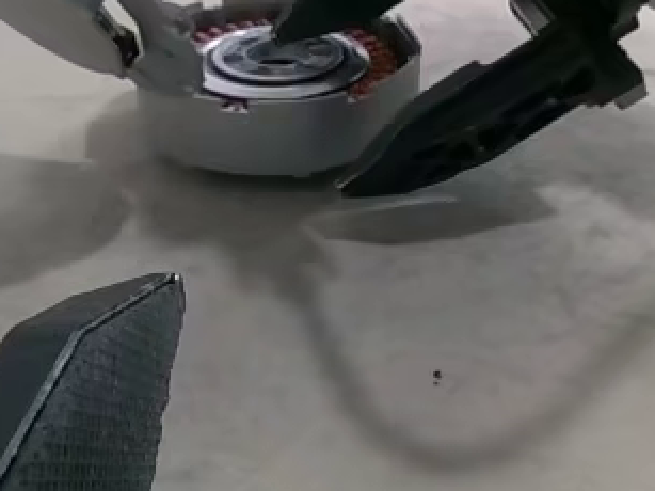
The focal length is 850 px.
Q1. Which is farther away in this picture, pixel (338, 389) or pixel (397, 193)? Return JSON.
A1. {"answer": "pixel (397, 193)"}

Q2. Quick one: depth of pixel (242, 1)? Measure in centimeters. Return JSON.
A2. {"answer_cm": 31}

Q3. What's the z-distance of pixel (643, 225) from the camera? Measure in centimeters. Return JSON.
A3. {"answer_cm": 24}

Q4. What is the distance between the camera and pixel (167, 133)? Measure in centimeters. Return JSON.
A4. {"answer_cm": 26}

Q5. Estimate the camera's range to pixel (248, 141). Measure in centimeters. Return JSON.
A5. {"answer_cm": 25}

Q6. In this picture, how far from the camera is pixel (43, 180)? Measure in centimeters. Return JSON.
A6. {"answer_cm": 27}

